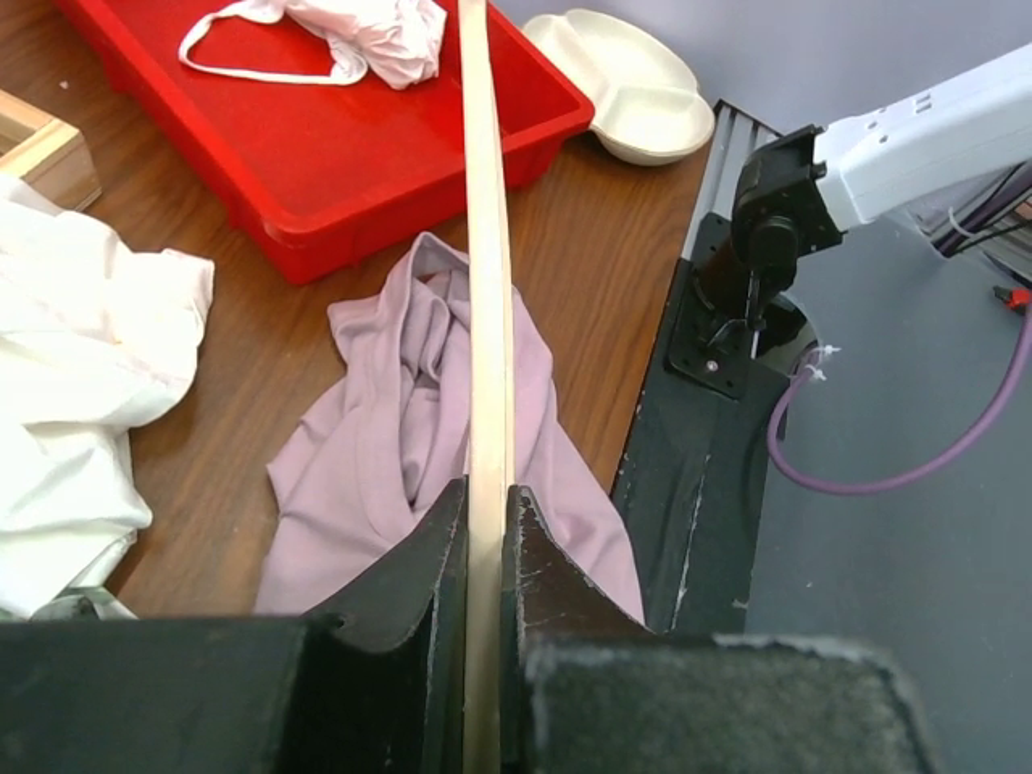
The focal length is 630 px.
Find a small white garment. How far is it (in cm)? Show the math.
Pixel: (389, 36)
Edge pixels: (181, 45), (439, 45)
Size in the image = 439 - 181 = 258 px
Actual size ≈ 20.7 cm
Distance = focal length * actual size / size in the image = 630 * 20.7 / 258 = 50.5 cm
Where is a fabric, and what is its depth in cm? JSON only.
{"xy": [366, 460], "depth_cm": 34.5}
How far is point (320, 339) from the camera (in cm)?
41.7
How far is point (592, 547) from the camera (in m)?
0.37
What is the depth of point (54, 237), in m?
0.34
